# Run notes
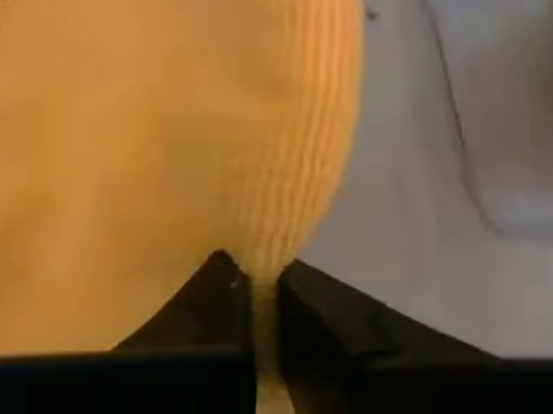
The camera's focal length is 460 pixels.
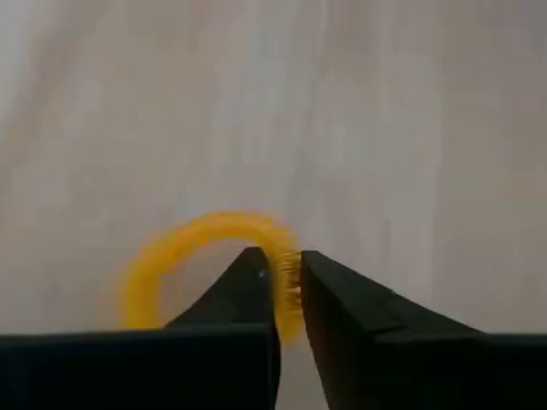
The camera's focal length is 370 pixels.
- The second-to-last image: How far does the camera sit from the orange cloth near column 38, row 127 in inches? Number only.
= 5.4
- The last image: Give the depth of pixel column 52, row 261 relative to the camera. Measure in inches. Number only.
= 4.3
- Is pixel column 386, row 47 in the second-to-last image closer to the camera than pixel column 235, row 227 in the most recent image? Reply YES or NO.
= NO.
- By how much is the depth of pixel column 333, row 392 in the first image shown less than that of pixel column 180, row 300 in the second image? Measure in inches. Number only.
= 1.9
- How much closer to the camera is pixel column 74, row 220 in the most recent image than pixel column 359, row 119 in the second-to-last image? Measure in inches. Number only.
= 2.7
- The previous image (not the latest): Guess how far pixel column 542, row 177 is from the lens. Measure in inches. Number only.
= 8.6
